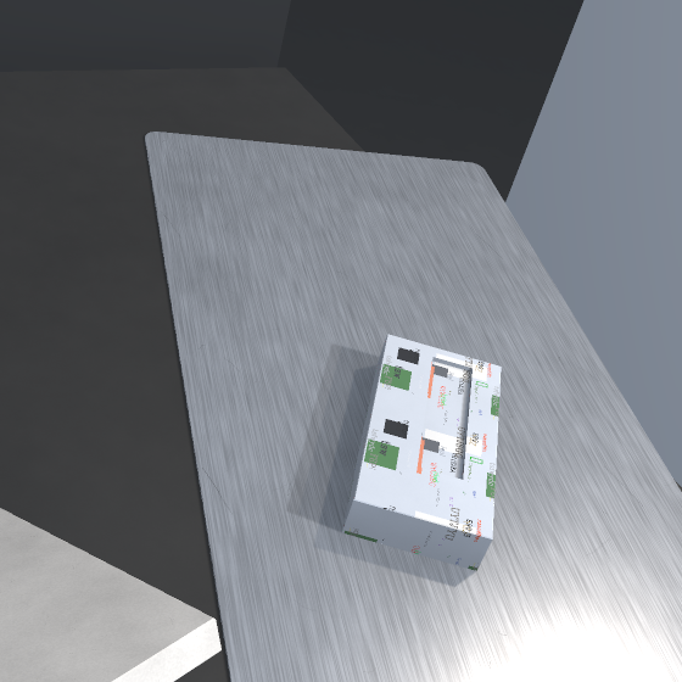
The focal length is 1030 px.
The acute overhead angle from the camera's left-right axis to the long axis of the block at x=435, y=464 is 81 degrees.
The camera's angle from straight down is 53 degrees.
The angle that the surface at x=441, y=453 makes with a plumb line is 90 degrees.
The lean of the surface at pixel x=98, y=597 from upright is 61 degrees.
